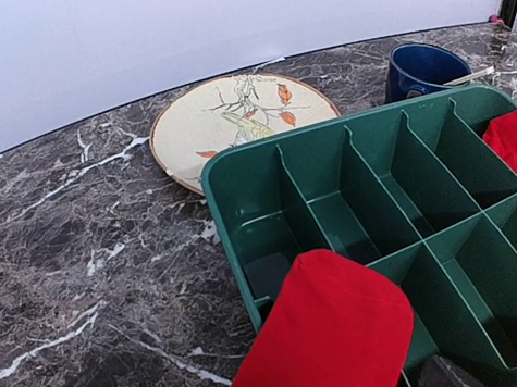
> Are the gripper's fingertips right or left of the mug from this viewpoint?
left
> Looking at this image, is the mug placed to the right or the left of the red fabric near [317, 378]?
right
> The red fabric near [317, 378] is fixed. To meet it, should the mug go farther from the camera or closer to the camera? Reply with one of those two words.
closer
